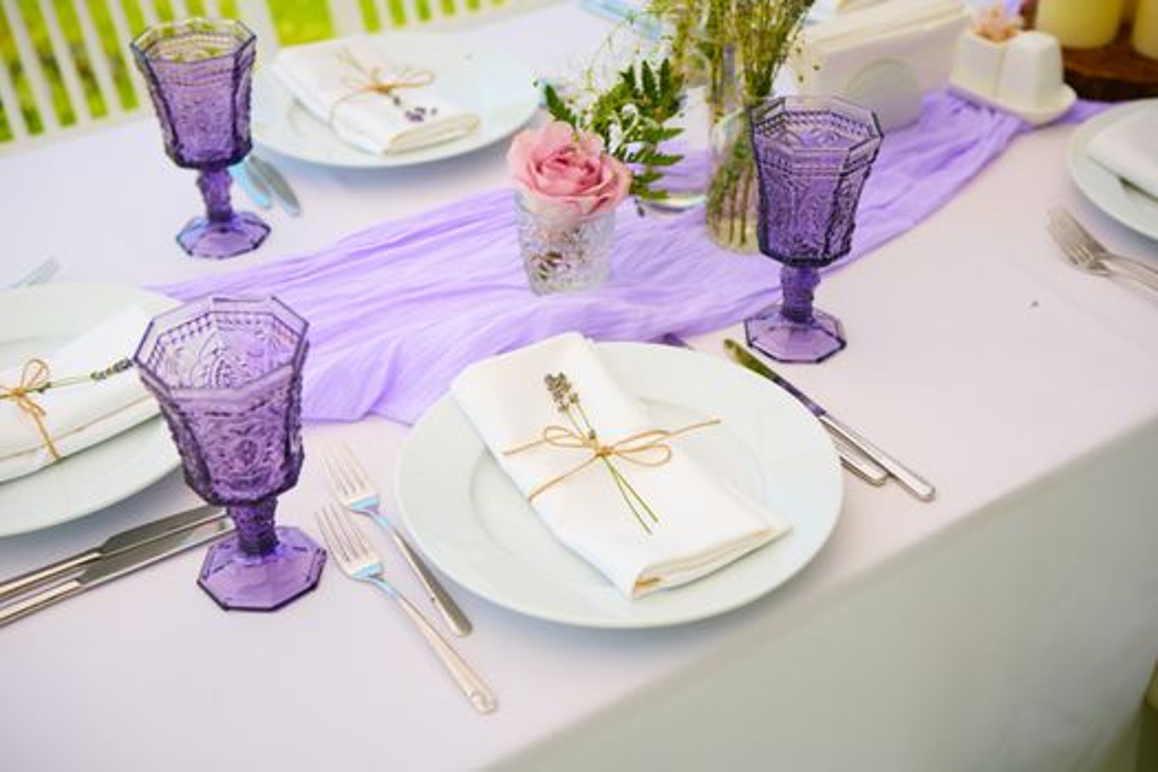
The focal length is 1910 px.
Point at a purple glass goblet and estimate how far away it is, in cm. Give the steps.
Position in the image: (239, 435)
Endpoints: (212, 298), (270, 609)
Apparent span = sqrt((270 - 212)^2 + (609 - 298)^2) = 316 px
Physical span ≈ 17.8 cm
Distance from the camera = focal length * physical span / apparent span = 1910 * 17.8 / 316 = 107.6 cm
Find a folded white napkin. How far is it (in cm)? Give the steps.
Position in the image: (592, 492)
Endpoints: (477, 365), (724, 563)
Apparent span = sqrt((724 - 477)^2 + (563 - 365)^2) = 317 px
Physical span ≈ 18.3 cm
Distance from the camera = focal length * physical span / apparent span = 1910 * 18.3 / 317 = 110.3 cm
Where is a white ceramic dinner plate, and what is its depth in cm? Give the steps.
Position in the image: (554, 574)
Endpoints: (413, 530), (837, 459)
Apparent span = sqrt((837 - 413)^2 + (530 - 459)^2) = 430 px
Physical span ≈ 24.9 cm
Distance from the camera = focal length * physical span / apparent span = 1910 * 24.9 / 430 = 110.6 cm
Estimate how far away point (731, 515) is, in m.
1.066
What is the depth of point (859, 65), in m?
1.487
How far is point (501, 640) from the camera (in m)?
1.040
